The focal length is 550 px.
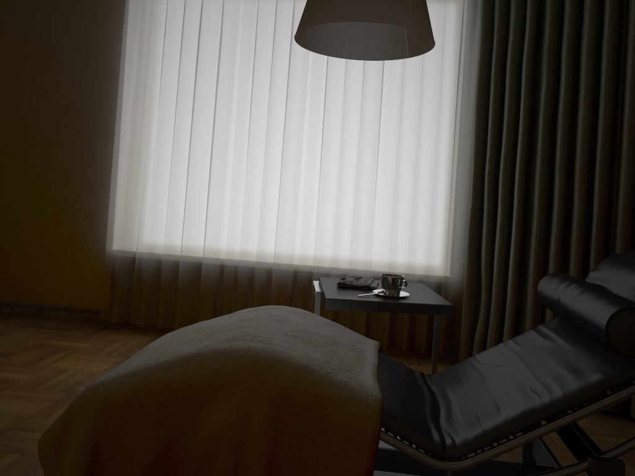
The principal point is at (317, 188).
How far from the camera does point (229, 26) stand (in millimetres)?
3269

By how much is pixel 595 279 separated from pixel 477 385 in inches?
20.7

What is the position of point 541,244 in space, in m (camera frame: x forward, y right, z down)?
(2.68, 1.09, 0.27)

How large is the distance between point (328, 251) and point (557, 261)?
124cm

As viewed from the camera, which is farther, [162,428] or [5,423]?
[5,423]

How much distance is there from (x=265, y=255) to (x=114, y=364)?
0.99m

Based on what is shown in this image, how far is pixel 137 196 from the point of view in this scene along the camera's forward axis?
3361 mm

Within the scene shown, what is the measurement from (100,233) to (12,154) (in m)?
0.78

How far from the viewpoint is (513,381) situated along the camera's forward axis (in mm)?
1540

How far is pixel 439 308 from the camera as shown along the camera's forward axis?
2111mm

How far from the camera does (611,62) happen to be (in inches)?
98.3

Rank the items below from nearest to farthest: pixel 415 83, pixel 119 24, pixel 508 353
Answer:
pixel 508 353 < pixel 415 83 < pixel 119 24

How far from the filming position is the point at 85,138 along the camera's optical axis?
3.46m

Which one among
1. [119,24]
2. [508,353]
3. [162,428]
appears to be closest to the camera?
[162,428]

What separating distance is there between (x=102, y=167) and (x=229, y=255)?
101cm

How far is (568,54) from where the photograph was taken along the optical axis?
103 inches

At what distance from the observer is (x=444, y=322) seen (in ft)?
10.2

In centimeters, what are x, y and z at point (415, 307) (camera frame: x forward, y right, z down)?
(211, 38, 46)

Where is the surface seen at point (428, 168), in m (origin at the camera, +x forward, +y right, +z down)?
(3.17, 0.64, -0.11)

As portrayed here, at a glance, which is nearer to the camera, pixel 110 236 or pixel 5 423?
pixel 5 423

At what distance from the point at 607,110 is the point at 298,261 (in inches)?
71.0

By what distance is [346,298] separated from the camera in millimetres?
2109

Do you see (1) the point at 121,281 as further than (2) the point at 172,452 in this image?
Yes
